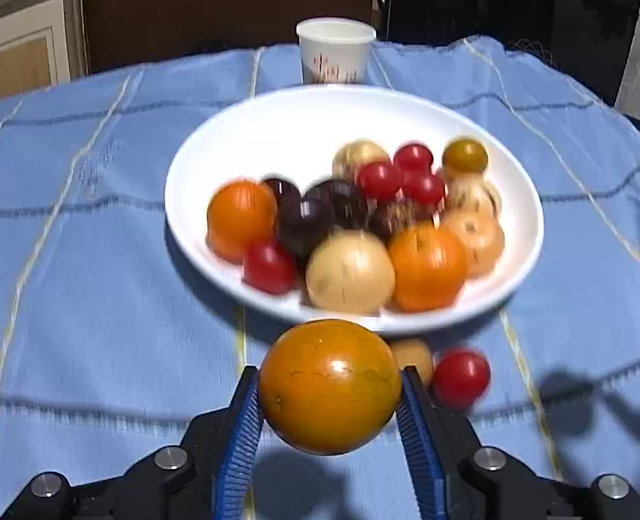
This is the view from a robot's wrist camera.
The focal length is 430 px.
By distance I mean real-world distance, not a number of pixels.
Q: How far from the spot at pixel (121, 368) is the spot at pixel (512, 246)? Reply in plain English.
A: A string stretched from the spot at pixel (512, 246) to the spot at pixel (121, 368) would measure 248 mm.
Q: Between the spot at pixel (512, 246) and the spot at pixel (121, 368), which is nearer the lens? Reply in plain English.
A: Out of the spot at pixel (121, 368) and the spot at pixel (512, 246), closest to the camera is the spot at pixel (121, 368).
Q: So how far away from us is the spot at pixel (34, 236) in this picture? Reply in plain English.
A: In this image, the depth of the spot at pixel (34, 236) is roughly 268 mm.
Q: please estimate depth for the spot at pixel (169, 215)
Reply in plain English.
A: The distance from the camera to the spot at pixel (169, 215) is 237 mm.
